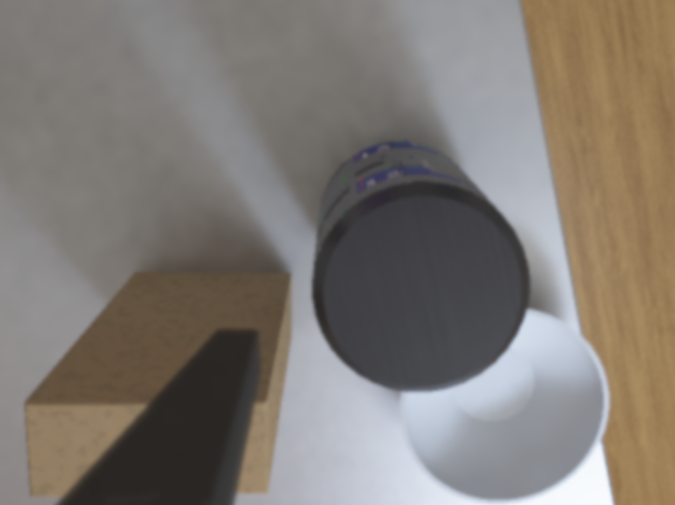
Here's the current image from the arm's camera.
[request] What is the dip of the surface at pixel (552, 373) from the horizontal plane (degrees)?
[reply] 37°
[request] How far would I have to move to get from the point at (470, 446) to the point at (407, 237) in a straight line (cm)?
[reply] 16.8 cm
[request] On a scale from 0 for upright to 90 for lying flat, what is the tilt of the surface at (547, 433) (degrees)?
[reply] 49°
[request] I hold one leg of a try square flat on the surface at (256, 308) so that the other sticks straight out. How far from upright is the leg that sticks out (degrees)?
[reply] 90°
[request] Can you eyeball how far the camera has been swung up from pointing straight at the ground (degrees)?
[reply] 16°
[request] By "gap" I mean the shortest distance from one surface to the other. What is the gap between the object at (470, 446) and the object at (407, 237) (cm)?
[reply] 1.0 cm
